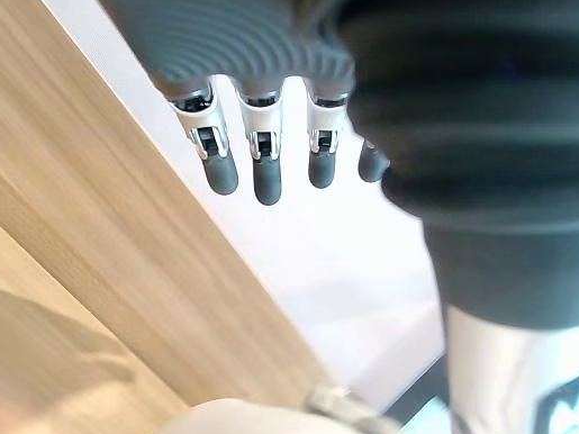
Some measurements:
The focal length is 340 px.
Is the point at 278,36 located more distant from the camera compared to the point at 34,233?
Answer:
Nope.
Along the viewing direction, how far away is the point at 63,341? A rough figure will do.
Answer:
11 centimeters.
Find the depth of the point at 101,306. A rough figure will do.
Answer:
13 centimeters.
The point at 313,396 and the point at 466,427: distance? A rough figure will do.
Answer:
11 centimeters.
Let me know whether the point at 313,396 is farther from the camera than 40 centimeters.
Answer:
Nope.
